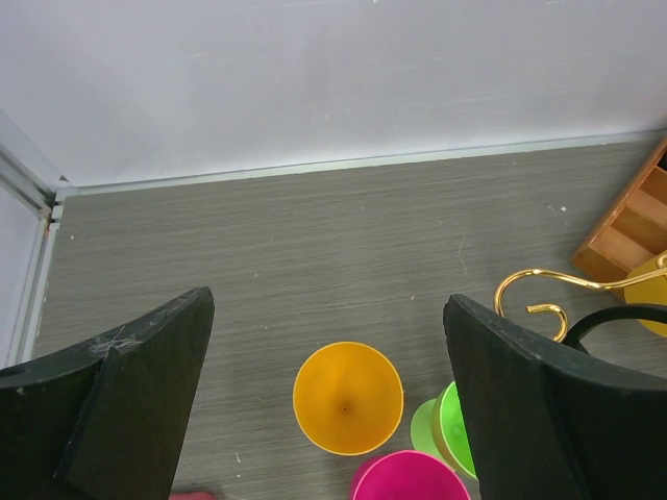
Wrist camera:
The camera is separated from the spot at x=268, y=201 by 0.580 m.
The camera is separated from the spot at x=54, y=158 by 0.550 m.
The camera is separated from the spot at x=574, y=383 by 0.070 m.
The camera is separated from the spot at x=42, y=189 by 0.593 m.
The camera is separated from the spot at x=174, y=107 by 0.501 m.
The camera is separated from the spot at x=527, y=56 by 0.498 m.
